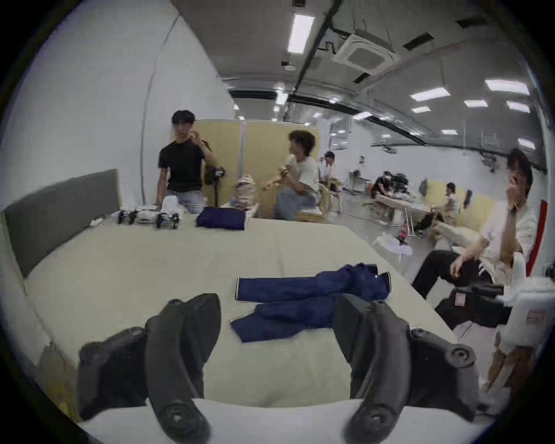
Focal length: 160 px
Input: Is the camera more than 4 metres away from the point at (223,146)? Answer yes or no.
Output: No
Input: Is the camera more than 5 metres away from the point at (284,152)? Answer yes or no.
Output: No
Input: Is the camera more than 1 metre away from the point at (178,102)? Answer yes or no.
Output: Yes
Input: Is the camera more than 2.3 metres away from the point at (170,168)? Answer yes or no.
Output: No
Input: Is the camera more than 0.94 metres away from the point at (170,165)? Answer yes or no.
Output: Yes
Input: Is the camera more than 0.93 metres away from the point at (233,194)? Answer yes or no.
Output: Yes
